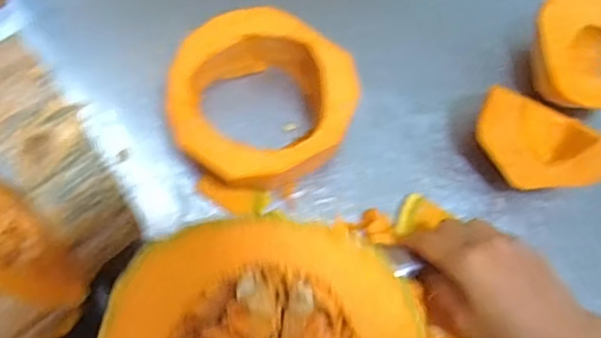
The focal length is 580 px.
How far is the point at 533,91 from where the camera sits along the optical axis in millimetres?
554

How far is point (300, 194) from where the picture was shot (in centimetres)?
51.3

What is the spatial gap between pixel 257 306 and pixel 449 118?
32.7cm

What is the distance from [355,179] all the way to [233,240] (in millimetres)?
252

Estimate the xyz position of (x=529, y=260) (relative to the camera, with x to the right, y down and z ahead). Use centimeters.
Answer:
(15.6, 6.3, 41.8)

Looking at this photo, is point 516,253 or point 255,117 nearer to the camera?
point 516,253

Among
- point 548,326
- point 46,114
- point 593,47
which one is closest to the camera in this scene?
point 46,114

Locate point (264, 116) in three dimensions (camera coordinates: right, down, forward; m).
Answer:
(-0.035, -0.050, 0.547)

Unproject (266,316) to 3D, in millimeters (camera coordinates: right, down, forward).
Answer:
(-17, 71, 282)

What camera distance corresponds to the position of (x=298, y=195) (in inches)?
20.17

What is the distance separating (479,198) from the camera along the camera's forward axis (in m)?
0.524

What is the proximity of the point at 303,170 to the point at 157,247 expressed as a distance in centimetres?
20.7

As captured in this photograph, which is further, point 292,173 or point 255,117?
point 255,117

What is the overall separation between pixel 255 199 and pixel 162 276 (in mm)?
220

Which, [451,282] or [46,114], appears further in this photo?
[451,282]

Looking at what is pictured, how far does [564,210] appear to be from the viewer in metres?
0.527

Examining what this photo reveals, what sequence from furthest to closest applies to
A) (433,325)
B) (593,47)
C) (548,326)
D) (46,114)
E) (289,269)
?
(593,47) → (433,325) → (548,326) → (46,114) → (289,269)

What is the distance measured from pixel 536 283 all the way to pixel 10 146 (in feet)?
1.112

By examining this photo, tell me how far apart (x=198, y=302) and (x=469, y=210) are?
0.301 meters

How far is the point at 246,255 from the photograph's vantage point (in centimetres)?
28.6

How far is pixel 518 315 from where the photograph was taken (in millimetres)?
386

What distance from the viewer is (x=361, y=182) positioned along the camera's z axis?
0.523 m

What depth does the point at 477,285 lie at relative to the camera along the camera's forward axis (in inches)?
15.89
